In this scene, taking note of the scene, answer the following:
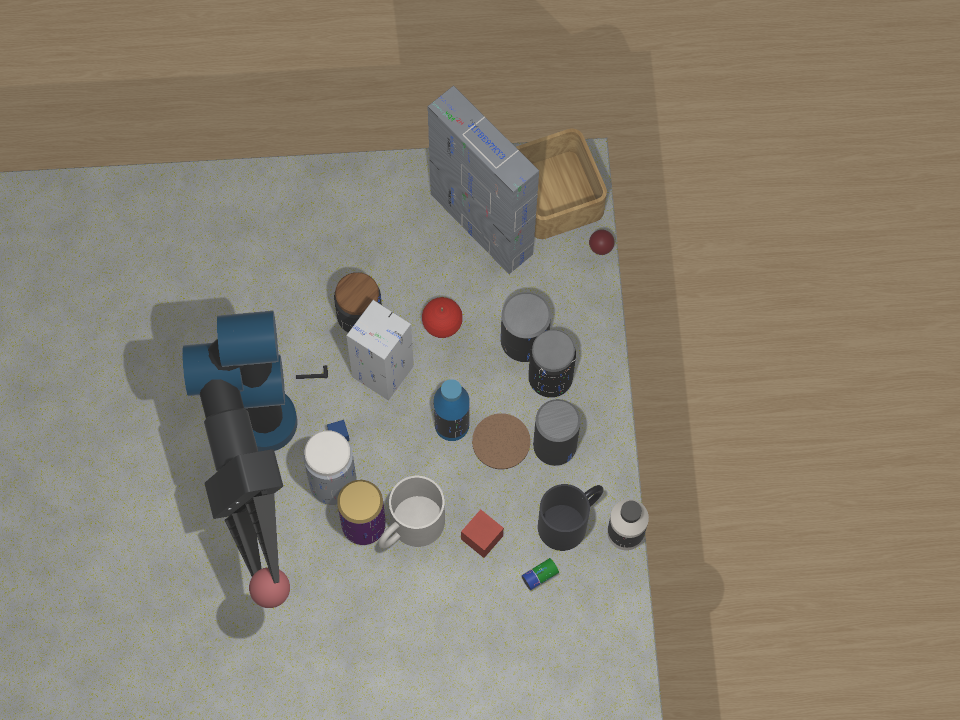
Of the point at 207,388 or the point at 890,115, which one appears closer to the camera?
the point at 207,388

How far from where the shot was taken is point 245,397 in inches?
121.88

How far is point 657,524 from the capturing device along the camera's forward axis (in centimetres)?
419.5

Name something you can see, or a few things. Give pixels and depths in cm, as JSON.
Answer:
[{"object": "block", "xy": [482, 533], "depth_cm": 319.2}, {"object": "mug", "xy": [415, 513], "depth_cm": 324.4}]

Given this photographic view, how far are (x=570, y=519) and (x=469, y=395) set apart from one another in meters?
0.248

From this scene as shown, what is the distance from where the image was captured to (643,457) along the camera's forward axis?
13.921 feet

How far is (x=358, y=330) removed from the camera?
124.38 inches

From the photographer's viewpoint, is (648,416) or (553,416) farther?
(648,416)

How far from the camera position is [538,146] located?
3.398 metres

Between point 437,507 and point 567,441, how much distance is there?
9.01 inches

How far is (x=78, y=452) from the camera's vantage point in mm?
3279

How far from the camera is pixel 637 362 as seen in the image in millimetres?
4312

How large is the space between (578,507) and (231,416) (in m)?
0.547

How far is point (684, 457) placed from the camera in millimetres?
4244

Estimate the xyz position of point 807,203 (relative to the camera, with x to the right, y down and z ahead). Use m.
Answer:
(0.668, -0.319, 4.436)

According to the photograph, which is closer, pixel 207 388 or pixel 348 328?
pixel 207 388

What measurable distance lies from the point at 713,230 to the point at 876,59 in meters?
0.530

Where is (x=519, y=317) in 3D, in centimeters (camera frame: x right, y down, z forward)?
(5.9, -6.3, 324.2)
